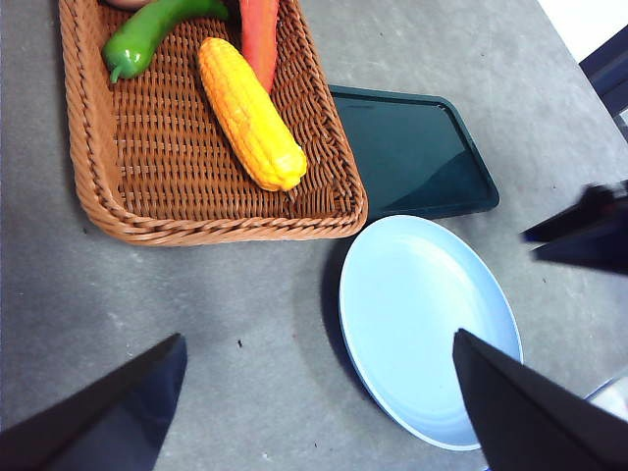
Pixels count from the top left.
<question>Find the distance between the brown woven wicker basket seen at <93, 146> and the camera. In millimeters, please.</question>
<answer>approx. 249 mm</answer>
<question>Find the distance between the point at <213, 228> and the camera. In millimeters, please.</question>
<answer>approx. 264 mm</answer>
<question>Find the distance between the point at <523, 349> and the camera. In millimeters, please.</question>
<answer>approx. 461 mm</answer>
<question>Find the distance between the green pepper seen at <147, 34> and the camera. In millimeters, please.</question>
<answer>approx. 335 mm</answer>
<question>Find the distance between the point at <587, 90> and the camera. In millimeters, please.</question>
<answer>approx. 909 mm</answer>
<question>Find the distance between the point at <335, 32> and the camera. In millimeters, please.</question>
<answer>approx. 540 mm</answer>
